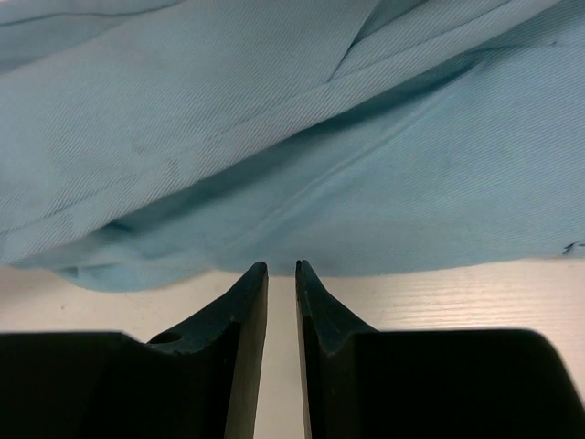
So how far away from us is the cloth @ <274, 137> in this picture? Answer in a sentence. From the viewpoint of this photo, the cloth @ <274, 137> is 16.7 centimeters away.
Less than 6 centimeters between the lens and the spot at pixel <308, 99>? Reply YES or NO. NO
Is the spot at pixel <153, 268> further away from the camera than the spot at pixel <259, 188>? Reply YES or NO. YES
Looking at this photo, is the spot at pixel <413, 322> or the spot at pixel <226, 16> farther from where the picture was taken? Answer in a sentence. Of the spot at pixel <413, 322> and the spot at pixel <226, 16>, the more remote from the camera is the spot at pixel <413, 322>.
What's the distance between the cloth @ <274, 137> and the spot at pixel <413, 322>? Answer in a sentence. The spot at pixel <413, 322> lies at a distance from the cloth @ <274, 137> of about 15.5 centimeters.
Quick one: depth of the spot at pixel <6, 285>? Answer in a sentence. The distance from the camera to the spot at pixel <6, 285> comes out to 31.1 centimeters.
Work out how far the spot at pixel <204, 198> is from the camera's viewpoint. Answer in a sentence. Measured from the camera, the spot at pixel <204, 198> is 22.8 centimeters away.
Not the pixel distance, the real one: how far is the spot at pixel <259, 188> from the spot at pixel <204, 198>? Answer in a sentence. The 3D distance between the spot at pixel <259, 188> and the spot at pixel <204, 198> comes to 3.6 centimeters.
